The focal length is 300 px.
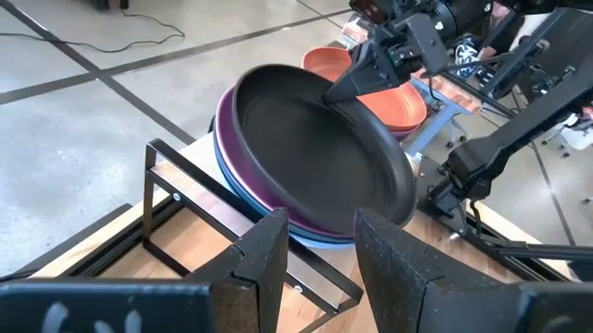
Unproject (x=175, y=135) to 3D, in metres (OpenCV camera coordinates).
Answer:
(-0.704, -0.194, 1.714)

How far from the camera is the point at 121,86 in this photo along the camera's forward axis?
1826mm

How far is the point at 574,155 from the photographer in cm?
443.2

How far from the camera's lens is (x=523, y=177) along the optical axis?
322.1cm

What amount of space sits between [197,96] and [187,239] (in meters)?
1.857

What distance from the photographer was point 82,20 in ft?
7.019

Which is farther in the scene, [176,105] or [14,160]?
[176,105]

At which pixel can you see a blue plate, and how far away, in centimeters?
[238,191], 23.1 centimeters

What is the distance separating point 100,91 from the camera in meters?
1.724

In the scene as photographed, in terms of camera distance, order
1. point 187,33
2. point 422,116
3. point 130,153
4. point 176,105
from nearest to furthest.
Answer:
point 422,116 → point 130,153 → point 176,105 → point 187,33

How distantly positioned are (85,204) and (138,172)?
0.886 feet

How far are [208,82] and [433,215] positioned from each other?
2016mm

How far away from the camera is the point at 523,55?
4.627 feet

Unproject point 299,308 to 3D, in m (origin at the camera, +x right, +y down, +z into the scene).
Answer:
(0.002, 0.180, 0.386)

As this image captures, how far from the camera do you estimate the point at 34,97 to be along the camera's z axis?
4.934 ft

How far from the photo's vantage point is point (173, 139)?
1.690m

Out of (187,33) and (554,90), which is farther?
(187,33)

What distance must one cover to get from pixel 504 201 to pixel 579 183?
1957 millimetres
